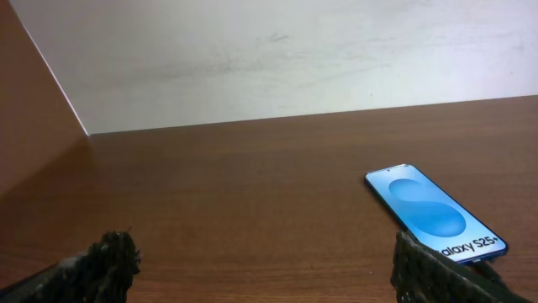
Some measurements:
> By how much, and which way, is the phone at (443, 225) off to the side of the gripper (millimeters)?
Right by 187 millimeters
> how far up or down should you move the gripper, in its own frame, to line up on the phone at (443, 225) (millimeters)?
Down by 127 millimeters
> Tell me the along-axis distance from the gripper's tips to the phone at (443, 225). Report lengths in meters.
Roughly 0.156 meters
